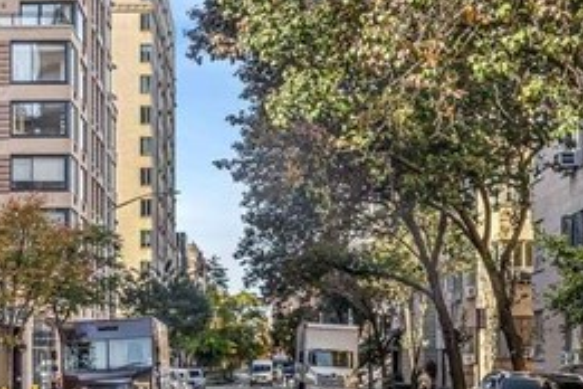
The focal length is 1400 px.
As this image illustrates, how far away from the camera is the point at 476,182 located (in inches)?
1351

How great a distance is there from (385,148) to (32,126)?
4466cm

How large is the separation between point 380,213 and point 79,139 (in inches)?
1446

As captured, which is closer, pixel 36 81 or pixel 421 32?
pixel 421 32

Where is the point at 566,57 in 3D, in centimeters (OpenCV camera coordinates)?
(339, -170, 1761)

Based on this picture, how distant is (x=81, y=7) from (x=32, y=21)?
5.33m

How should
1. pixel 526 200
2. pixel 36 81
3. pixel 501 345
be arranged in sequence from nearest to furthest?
pixel 526 200 < pixel 501 345 < pixel 36 81

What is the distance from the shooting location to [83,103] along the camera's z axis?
78793 millimetres

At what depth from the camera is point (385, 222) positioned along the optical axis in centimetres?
4426

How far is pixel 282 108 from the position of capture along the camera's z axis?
2294 cm

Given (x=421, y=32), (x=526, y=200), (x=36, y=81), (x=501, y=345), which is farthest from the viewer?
(x=36, y=81)

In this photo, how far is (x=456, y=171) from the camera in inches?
1287

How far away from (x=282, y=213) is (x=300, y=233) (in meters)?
0.89

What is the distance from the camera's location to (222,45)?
2565cm

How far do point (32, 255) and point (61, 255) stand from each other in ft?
4.04

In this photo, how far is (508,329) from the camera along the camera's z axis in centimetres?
3449

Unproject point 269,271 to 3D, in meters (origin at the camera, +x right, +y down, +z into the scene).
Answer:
(-0.77, 2.64, 47.91)

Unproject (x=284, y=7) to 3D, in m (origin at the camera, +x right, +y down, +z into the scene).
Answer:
(-0.11, -3.01, 22.65)

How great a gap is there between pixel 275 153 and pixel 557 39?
925 inches

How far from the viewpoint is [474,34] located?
58.3 feet

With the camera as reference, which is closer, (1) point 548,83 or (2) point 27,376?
(1) point 548,83

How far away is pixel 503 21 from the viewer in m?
17.0

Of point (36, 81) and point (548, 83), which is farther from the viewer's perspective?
point (36, 81)
